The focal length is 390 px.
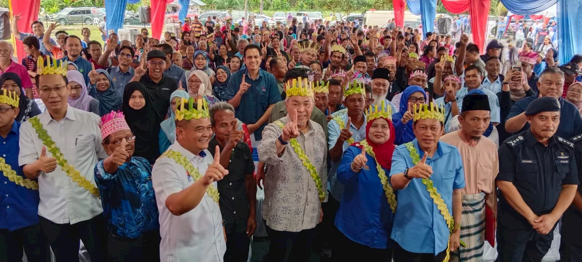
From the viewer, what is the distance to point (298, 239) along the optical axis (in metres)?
2.67

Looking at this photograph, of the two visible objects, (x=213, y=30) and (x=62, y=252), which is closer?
(x=62, y=252)

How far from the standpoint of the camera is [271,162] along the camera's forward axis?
237cm

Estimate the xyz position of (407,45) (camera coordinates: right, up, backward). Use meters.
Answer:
(3.24, 2.37, -10.80)

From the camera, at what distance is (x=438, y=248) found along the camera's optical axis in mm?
2262

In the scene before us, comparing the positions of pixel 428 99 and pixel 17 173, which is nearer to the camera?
pixel 17 173

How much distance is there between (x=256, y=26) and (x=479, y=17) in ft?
24.9

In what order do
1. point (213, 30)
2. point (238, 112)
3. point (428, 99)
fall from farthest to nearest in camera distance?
point (213, 30)
point (238, 112)
point (428, 99)

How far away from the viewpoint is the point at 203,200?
6.50 ft

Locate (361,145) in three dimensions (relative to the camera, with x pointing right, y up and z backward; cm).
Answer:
(45, -9, -251)

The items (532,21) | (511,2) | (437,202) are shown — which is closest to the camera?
(437,202)

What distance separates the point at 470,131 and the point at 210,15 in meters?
26.2

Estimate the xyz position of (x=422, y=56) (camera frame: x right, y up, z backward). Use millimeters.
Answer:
(2611, 1474, -7711)

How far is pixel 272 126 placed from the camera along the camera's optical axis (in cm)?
255

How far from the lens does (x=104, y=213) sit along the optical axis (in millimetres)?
2230

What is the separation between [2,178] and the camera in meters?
2.39

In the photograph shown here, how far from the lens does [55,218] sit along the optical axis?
92.9 inches

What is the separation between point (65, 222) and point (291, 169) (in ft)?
4.64

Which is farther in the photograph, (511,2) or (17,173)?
(511,2)

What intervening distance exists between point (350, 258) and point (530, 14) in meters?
8.49

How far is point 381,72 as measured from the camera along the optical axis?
4082mm

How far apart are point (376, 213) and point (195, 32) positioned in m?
10.6

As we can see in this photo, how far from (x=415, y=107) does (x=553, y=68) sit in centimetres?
171
